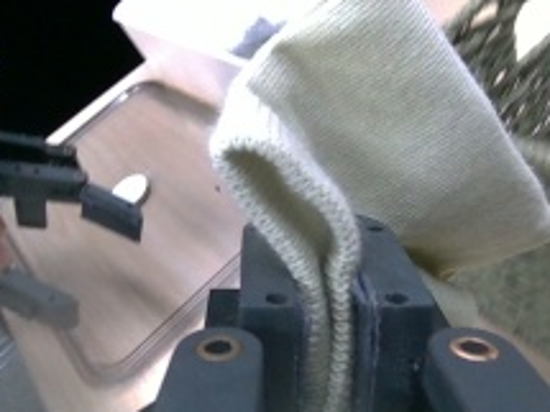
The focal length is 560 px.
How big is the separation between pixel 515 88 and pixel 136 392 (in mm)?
257

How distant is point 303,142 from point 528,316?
0.177 metres

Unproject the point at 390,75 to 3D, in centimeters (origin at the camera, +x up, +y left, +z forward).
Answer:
(2.2, -1.9, 9.5)

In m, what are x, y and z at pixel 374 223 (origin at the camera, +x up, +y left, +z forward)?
(-0.003, -0.019, 0.106)

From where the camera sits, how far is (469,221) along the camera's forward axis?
0.121 metres

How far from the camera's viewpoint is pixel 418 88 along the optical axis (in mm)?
96

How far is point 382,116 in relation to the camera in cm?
9.8

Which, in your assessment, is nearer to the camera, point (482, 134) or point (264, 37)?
point (482, 134)

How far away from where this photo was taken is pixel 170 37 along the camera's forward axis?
43.0 centimetres

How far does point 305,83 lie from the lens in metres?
0.095

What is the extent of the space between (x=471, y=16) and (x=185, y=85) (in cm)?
31.4

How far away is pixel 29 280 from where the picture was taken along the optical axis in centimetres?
26.0

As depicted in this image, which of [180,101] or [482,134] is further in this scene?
[180,101]

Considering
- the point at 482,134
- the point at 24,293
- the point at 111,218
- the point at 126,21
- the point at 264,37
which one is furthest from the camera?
the point at 126,21

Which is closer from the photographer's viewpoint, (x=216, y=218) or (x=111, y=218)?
(x=111, y=218)

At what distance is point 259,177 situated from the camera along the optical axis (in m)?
0.089

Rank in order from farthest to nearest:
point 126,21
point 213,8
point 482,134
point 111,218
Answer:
1. point 213,8
2. point 126,21
3. point 111,218
4. point 482,134

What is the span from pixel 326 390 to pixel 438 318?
0.91 inches

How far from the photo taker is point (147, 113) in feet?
1.711

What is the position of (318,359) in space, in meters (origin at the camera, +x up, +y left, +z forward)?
(-0.024, -0.007, 0.087)

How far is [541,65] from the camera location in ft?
0.918

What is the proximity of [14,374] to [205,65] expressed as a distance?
1155 mm

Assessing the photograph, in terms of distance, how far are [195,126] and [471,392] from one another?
16.90 inches
